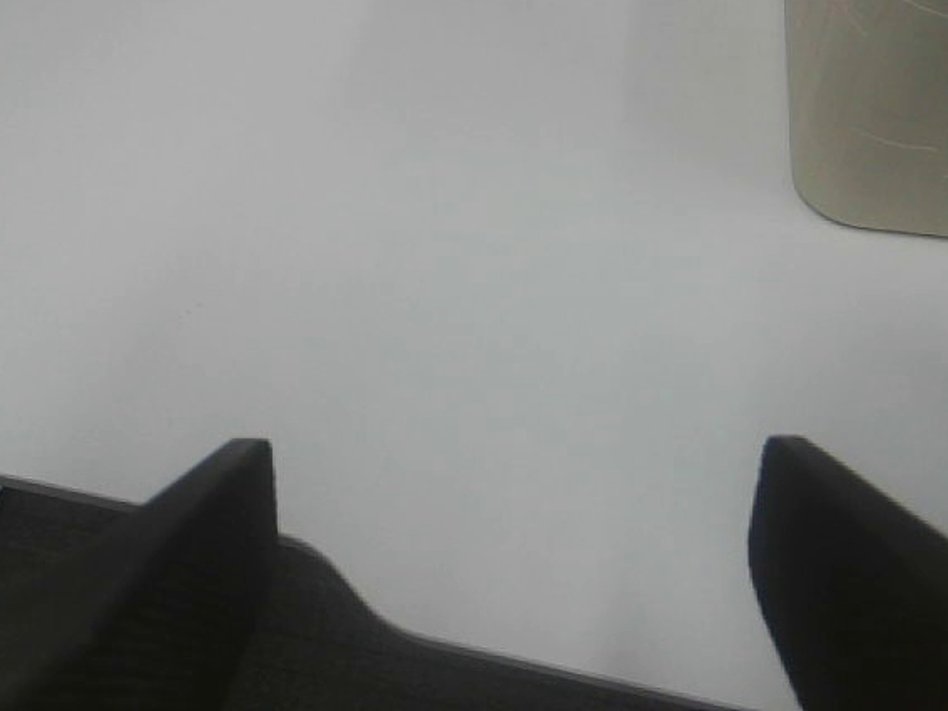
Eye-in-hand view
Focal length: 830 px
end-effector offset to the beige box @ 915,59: Right by 15.4 centimeters, up by 3.7 centimeters, forward by 21.8 centimeters.
